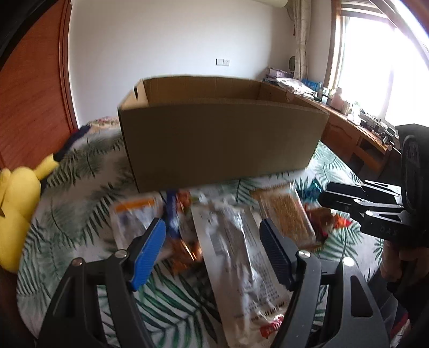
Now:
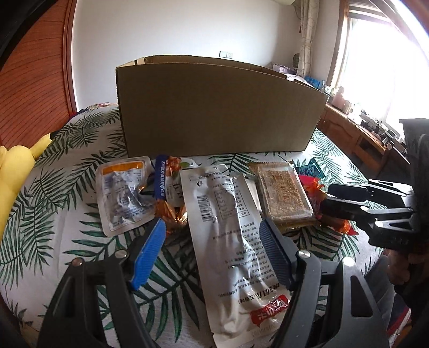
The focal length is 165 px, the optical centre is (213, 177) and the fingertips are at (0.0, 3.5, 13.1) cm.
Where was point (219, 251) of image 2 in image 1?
[231, 282]
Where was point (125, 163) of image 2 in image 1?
[137, 200]
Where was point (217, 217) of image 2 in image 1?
[228, 252]
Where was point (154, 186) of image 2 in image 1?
[168, 223]
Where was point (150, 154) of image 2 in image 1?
[160, 187]
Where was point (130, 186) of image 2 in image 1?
[145, 224]
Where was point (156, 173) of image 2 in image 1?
[168, 209]
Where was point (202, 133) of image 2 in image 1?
[209, 165]
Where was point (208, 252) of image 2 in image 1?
[222, 283]
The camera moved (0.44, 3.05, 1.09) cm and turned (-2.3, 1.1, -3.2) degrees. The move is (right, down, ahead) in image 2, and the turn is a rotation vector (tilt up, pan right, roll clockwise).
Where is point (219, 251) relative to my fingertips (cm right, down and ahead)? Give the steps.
Match in image 1: (231, 282)
Lens distortion: too large to triangulate
Depth by eye ~ 11.3 cm
Right of the camera ~ 0.4 cm
Down from the camera ~ 5.4 cm
Offset = (right, down, depth) - fingertips = (0.4, 5.4, 11.3) - (0.0, 3.5, 13.1) = (0.4, 1.9, -1.8) cm
Between the fingers? maybe
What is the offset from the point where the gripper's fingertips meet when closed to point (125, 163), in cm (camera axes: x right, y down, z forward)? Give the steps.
Match in image 1: (137, 200)
Lens distortion: too large to triangulate
Depth by eye ~ 15.9 cm
Right of the camera ~ -9.4 cm
Down from the camera ~ -1.6 cm
Offset = (right, down, depth) - fingertips = (-9.4, -1.6, 15.9) - (0.0, 3.5, 13.1) = (-9.4, -5.1, 2.8) cm
Between the fingers? no
